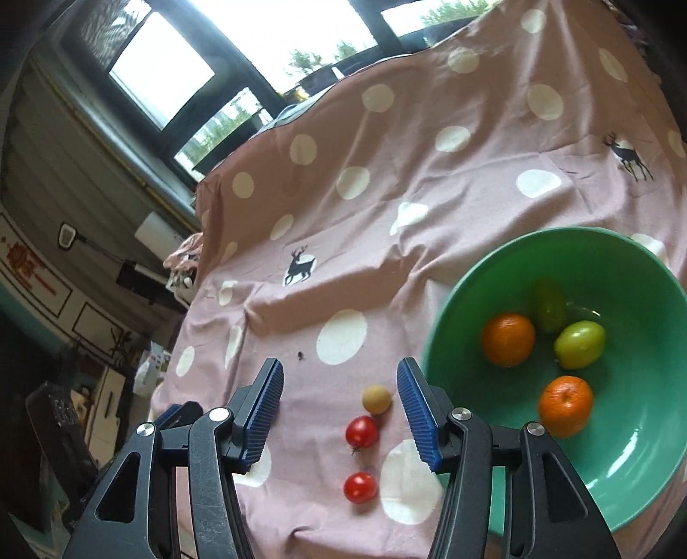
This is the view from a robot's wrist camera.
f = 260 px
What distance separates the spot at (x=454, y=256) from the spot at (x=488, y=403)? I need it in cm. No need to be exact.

That's roughly 14 centimetres.

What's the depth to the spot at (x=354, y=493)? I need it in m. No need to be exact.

0.17 metres, roughly.

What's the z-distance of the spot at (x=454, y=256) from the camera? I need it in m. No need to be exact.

Estimated at 0.24 metres.

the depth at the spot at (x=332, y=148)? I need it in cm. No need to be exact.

Estimated at 49 centimetres.

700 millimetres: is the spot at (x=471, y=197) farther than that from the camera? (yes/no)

no

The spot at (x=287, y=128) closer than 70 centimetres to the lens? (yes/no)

yes

